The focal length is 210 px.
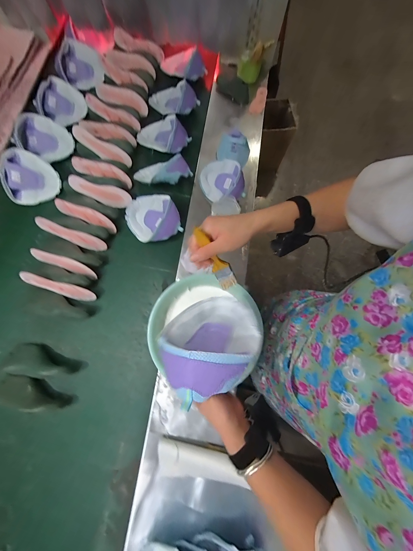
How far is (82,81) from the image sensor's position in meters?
0.938

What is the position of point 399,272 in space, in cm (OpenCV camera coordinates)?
(18.2, -0.2, 19.5)

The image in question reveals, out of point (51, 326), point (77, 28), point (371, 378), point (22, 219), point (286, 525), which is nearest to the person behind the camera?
point (371, 378)

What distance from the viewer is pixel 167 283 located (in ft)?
2.453

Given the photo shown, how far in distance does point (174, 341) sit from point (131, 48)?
1318 millimetres

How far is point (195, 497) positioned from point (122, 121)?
4.285 feet

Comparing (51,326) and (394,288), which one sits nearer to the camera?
(394,288)

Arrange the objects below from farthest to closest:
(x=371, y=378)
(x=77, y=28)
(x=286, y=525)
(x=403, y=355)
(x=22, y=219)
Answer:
(x=77, y=28) → (x=22, y=219) → (x=286, y=525) → (x=371, y=378) → (x=403, y=355)

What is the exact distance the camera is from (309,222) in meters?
0.348

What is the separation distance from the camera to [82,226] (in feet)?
2.348

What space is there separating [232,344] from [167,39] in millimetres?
1256

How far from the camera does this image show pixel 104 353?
676 mm

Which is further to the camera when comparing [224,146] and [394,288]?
[224,146]

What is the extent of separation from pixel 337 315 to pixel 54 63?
142.4 cm

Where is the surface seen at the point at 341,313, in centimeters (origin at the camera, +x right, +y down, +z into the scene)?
(16.1, 4.5, 24.8)

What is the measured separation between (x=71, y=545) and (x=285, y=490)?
722mm

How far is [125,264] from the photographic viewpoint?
29.45 inches

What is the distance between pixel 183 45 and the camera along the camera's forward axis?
88.8 centimetres

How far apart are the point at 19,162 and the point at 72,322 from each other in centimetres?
62.1

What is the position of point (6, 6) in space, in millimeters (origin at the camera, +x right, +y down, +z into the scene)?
(-875, -1173, 904)

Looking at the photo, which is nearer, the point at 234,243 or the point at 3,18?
the point at 234,243

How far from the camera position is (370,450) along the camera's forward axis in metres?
0.167

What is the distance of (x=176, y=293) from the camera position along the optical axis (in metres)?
0.619
